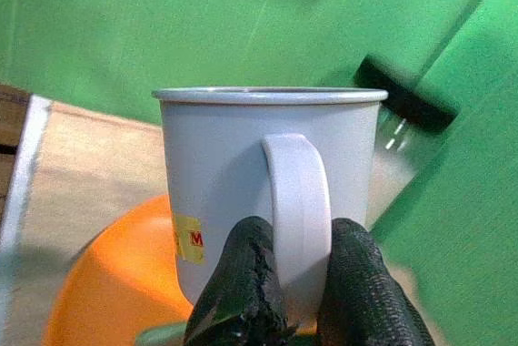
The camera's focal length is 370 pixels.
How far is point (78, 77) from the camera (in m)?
0.307
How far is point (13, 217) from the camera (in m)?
0.206
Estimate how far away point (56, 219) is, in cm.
21.6
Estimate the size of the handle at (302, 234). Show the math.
Physical size: about 4.7 cm
Edge pixels: (292, 134), (311, 321)
Apparent size = sqrt((311 - 292)^2 + (321 - 134)^2) = 188 px
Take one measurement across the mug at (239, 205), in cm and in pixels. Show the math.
Physical size: about 7.2 cm
Edge pixels: (171, 205), (366, 205)
Apparent size = 366 - 171 = 195 px
